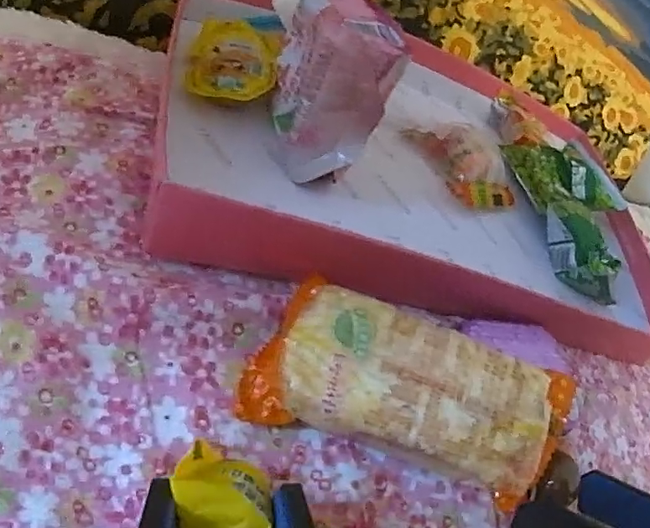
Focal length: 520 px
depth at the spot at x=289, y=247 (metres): 0.152
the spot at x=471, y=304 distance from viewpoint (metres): 0.185
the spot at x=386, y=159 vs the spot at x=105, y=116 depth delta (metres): 0.056
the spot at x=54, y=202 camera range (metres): 0.151
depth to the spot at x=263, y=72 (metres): 0.205
